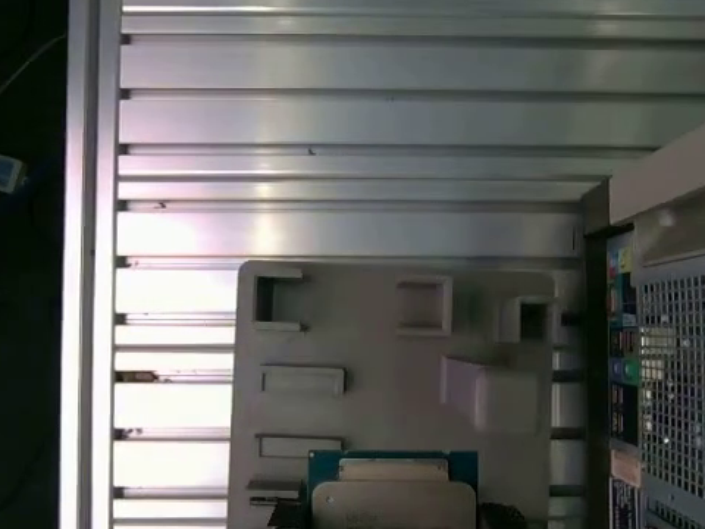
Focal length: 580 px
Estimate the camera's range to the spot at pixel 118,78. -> 16.5 in
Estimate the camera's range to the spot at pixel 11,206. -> 47.5 in
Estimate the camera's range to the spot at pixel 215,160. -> 16.2 in
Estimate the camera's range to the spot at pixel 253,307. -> 14.1 in
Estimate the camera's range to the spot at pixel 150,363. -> 15.7 in
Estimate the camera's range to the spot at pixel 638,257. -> 13.7 in
